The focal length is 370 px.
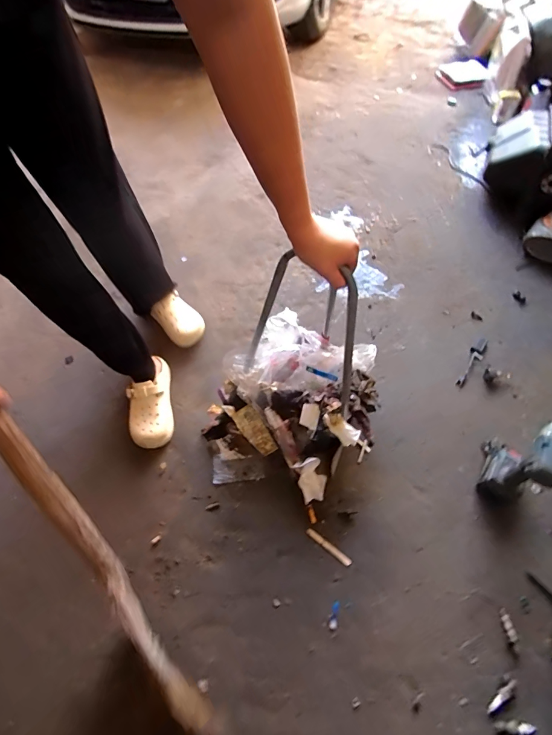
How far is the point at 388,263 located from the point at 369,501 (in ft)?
2.473

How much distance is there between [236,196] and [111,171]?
866 mm

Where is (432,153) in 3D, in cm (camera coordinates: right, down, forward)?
(61.8, -84.7, 146.7)

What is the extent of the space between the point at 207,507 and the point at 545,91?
175.9 centimetres

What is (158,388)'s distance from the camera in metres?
0.939

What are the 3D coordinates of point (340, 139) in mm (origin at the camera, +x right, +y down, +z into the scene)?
(278, -978, 1587)

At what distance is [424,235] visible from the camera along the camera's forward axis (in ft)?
4.046

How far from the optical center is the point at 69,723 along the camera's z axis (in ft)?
2.216

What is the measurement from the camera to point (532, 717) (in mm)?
655

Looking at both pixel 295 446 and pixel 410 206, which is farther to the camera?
pixel 410 206

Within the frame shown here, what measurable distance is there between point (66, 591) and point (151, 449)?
1.086ft

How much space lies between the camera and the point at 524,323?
41.08 inches

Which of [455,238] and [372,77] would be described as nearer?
[455,238]

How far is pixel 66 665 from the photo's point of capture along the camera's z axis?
28.42 inches

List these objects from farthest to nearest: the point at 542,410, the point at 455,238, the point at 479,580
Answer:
the point at 455,238 > the point at 542,410 > the point at 479,580

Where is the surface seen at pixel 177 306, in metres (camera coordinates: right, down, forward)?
(-0.280, -0.174, 1.051)

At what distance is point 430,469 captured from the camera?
872 mm

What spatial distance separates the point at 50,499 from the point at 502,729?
2.829ft

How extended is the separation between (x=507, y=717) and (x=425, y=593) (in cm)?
21.3

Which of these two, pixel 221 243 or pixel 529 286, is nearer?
pixel 529 286

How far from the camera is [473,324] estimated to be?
3.500 feet

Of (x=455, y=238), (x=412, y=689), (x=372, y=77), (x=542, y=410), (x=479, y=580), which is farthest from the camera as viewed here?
(x=372, y=77)

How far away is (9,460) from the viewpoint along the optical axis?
54.9 cm
